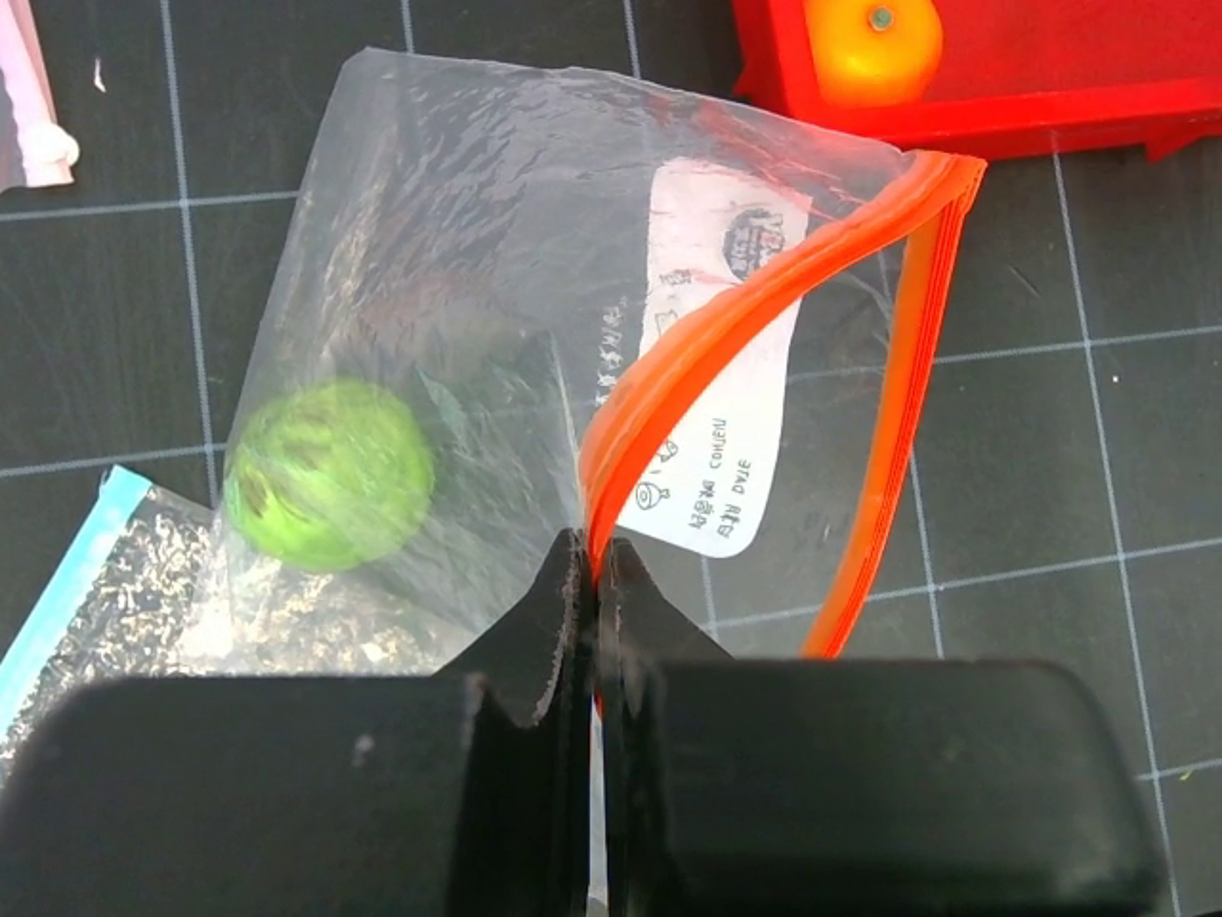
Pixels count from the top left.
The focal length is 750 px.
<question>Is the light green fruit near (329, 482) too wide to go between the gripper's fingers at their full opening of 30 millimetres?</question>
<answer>Yep.</answer>
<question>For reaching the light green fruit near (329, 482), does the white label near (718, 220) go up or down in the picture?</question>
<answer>Down.</answer>
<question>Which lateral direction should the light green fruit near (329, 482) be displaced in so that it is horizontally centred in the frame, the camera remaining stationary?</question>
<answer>Right.</answer>
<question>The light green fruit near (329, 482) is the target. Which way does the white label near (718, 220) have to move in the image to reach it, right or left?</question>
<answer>Left.</answer>
